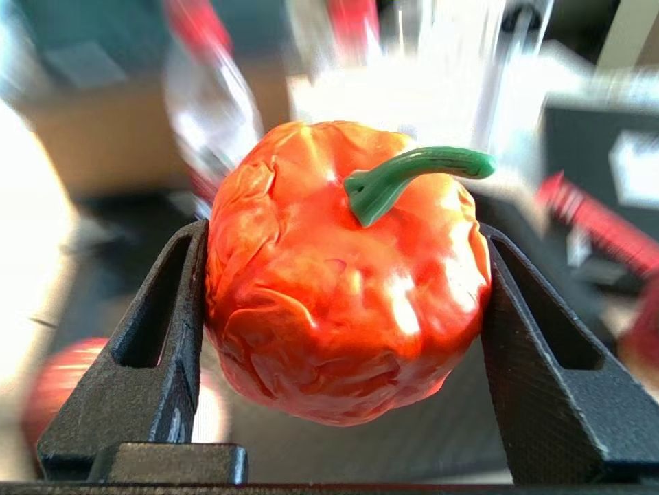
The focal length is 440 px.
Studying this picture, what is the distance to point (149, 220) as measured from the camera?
1.582ft

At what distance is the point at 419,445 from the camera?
0.301 metres

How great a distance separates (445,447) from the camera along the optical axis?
0.980 ft

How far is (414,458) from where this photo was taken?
294 millimetres

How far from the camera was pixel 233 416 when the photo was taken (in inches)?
12.87

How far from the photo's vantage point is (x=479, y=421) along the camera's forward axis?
31.1cm

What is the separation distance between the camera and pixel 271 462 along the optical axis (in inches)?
11.86

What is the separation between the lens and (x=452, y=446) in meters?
0.298

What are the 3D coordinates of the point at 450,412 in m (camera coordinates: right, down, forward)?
(0.083, 0.114, 0.318)

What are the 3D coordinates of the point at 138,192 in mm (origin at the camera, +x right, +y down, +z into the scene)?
(-227, -65, 515)

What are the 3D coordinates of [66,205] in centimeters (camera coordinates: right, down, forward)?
(-31.7, -5.0, 51.6)

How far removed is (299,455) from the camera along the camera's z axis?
303mm
